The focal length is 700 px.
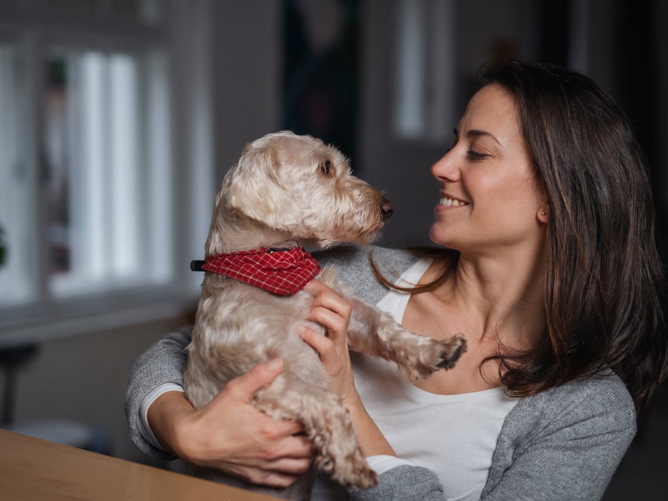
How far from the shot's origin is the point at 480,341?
1.58m

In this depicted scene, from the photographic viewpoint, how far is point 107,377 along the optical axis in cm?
390

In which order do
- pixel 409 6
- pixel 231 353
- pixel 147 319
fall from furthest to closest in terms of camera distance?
pixel 409 6, pixel 147 319, pixel 231 353

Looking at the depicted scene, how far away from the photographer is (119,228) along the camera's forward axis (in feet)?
14.3

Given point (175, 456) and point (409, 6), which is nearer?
point (175, 456)

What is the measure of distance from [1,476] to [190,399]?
469 mm

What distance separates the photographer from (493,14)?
25.2ft

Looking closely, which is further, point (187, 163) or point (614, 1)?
point (614, 1)

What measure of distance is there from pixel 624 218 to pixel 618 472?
2865 millimetres

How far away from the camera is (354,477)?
48.1 inches

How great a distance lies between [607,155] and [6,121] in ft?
10.4

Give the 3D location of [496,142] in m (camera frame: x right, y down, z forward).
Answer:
(0.33, -0.22, 1.44)

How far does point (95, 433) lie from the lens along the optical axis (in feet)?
11.0

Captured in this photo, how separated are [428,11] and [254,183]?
6.30 meters

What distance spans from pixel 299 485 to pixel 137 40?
3.44 meters

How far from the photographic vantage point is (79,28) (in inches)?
149

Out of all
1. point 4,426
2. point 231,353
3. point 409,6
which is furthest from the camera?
point 409,6

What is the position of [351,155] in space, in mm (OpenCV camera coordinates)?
(144, -788, 5849)

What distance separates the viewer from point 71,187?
3994 mm

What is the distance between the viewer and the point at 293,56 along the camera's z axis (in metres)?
5.08

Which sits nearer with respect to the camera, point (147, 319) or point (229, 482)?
point (229, 482)

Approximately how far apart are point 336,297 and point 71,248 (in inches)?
121

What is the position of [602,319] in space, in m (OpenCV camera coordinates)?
(0.54, 0.14, 1.43)
